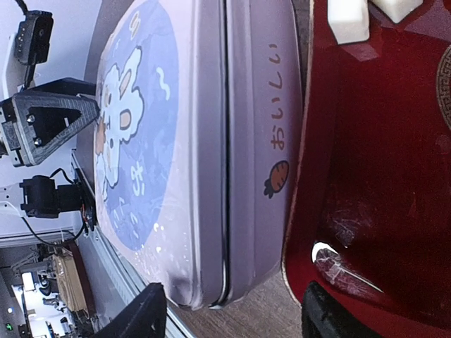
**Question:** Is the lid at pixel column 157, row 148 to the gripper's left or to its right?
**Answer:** Looks like left.

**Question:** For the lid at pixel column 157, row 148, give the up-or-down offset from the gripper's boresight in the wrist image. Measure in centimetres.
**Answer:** Approximately 5.5 centimeters up.

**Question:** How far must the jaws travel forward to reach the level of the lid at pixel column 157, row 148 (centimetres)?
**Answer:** 3.0 centimeters ahead.

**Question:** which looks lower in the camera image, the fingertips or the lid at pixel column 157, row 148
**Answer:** The fingertips are lower in the camera image.

